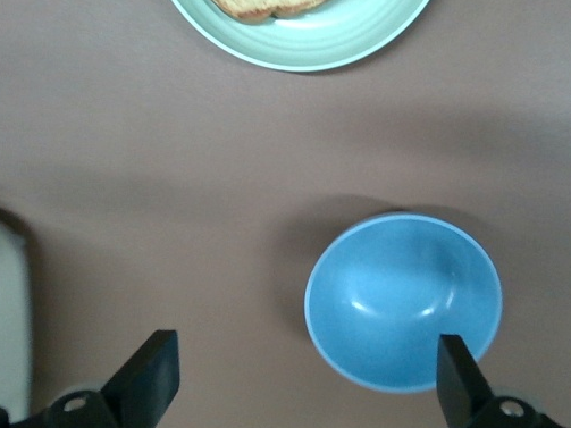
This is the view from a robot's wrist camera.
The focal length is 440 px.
How far does the hand have to reach forward to get level with the blue bowl at (403,301)?
1. 42 mm 2. 114 mm 3. 69 mm 4. 186 mm
4
To grab the blue bowl at (403,301), do I steer left or right?
1. right 2. left
1
